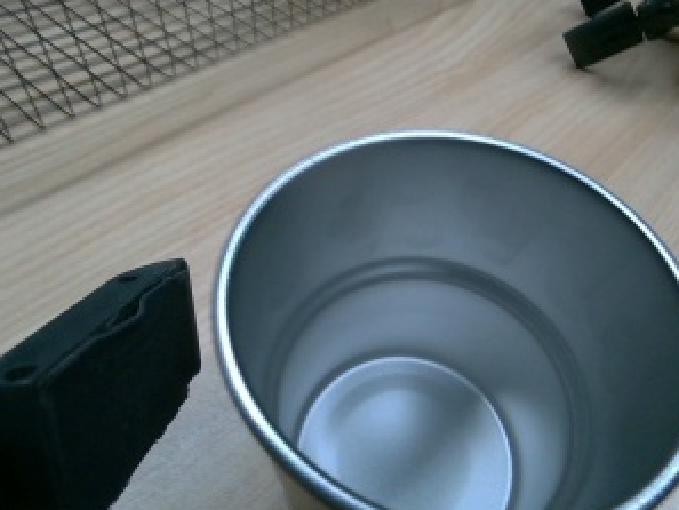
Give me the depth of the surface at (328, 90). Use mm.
264 mm

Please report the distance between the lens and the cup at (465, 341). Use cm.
11.4 cm

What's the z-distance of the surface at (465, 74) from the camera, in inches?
11.0 in

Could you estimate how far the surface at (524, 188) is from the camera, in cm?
10.2 cm

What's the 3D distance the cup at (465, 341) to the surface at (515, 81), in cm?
21.6 cm

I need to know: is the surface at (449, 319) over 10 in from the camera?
Nope

